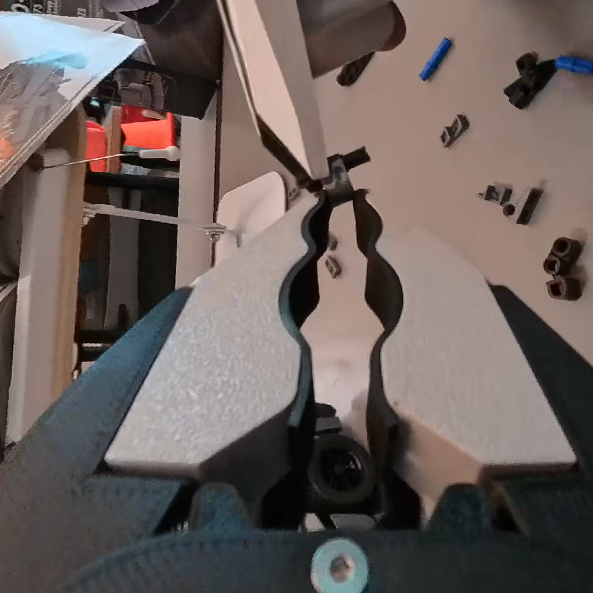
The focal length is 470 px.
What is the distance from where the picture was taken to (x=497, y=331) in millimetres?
82

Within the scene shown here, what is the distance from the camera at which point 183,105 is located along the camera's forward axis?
0.572 meters

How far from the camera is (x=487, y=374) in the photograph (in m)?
0.075

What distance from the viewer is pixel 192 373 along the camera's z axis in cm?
8.0

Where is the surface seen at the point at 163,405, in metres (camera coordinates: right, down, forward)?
(-0.019, 0.016, 0.076)

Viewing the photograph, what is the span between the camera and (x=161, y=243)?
1.405m

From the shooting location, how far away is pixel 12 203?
12.96 inches

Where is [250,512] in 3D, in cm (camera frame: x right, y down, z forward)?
(-0.7, 3.5, 8.4)

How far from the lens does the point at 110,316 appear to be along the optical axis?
134.4cm

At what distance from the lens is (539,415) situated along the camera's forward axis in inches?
2.69

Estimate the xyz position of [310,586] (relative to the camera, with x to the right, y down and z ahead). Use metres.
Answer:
(0.002, 0.029, 0.052)

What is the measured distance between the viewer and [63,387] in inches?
13.97
